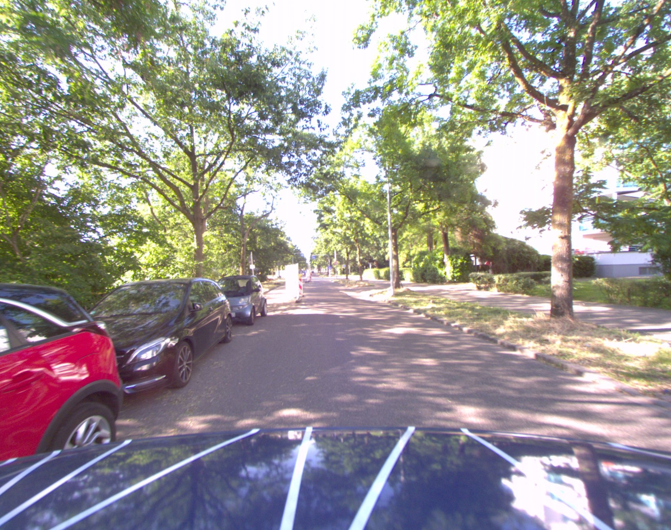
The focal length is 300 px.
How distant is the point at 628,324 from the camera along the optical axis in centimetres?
847

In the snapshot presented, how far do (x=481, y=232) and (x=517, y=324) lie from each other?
16.1m

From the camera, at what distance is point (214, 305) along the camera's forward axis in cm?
609

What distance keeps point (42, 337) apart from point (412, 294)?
17.5 metres

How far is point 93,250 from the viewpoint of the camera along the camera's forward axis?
6.40m

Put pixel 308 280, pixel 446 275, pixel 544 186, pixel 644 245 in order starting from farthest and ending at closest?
pixel 308 280
pixel 544 186
pixel 446 275
pixel 644 245

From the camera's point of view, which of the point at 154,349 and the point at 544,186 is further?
the point at 544,186

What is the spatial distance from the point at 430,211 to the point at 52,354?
19.9 m

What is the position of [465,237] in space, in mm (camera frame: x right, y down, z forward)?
(10225, -2171, 25309)

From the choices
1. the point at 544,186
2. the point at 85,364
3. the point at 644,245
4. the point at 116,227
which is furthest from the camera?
the point at 544,186

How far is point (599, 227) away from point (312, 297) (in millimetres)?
15790

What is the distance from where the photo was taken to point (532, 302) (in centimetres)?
1345

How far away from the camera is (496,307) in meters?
12.5

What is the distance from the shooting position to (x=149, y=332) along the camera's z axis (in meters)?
3.86

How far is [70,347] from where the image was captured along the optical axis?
6.91 feet

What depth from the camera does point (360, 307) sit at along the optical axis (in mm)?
13881

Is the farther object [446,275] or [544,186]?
[544,186]

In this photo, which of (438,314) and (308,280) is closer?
(438,314)

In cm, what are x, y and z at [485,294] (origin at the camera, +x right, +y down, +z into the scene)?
(810, 166, 1727)

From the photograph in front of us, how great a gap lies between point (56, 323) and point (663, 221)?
15073mm

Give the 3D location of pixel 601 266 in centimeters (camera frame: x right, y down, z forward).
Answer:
(1968, 16, 2449)

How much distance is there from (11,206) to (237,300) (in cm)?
681

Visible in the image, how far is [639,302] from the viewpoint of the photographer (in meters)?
10.5
